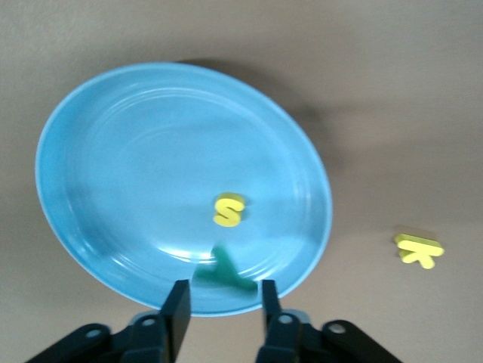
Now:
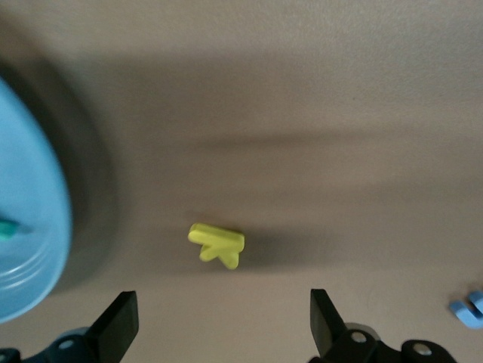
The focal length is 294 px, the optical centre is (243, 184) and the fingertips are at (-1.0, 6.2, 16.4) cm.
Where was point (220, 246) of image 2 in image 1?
[423, 252]
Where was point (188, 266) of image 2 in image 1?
[390, 266]
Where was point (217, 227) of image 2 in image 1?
[417, 236]
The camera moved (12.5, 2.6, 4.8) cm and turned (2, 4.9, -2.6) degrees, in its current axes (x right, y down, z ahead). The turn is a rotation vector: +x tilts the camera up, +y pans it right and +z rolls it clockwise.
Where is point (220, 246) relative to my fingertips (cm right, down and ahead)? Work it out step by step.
In image 1: (423, 252)
Lens distortion: small
Corrected for the turn = (423, 252) rotated by (-2, -4.9, 2.6) degrees = (388, 267)
Shift in x = 388 - 220 = 168 px
Pixels from centre = 388 - 243 = 145 px
Depth = (focal length · move right - pixels from centre · move ahead) / shift = (294 · 12.5 - 145 · 4.8) / 168 = (3675 - 696) / 168 = 2979 / 168 = 17.7 cm
Right of the camera = (x - centre x) · depth / focal length = (220 - 243) · 17.7 / 294 = -1.4 cm
Down from the camera = (y - centre y) · depth / focal length = (246 - 184) · 17.7 / 294 = 3.7 cm
From the fingertips = (right, down, depth) - fingertips = (-1.4, 3.7, 17.7) - (-1.0, 6.2, 16.4) = (-0.4, -2.5, 1.3) cm
Between the fingers? no
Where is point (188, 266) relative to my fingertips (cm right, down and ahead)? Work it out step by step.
In image 1: (390, 266)
Lens distortion: small
Corrected for the turn = (390, 266) rotated by (-2, -4.9, 2.6) degrees = (357, 280)
Shift in x = 357 - 188 = 169 px
Pixels from centre = 357 - 243 = 114 px
Depth = (focal length · move right - pixels from centre · move ahead) / shift = (294 · 12.5 - 114 · 4.8) / 169 = (3675 - 547.2) / 169 = 3127.8 / 169 = 18.5 cm
Right of the camera = (x - centre x) · depth / focal length = (188 - 243) · 18.5 / 294 = -3.5 cm
Down from the camera = (y - centre y) · depth / focal length = (266 - 184) · 18.5 / 294 = 5.2 cm
From the fingertips = (right, down, depth) - fingertips = (-3.5, 5.2, 18.5) - (-1.0, 6.2, 16.4) = (-2.5, -1.0, 2.1) cm
Between the fingers? no
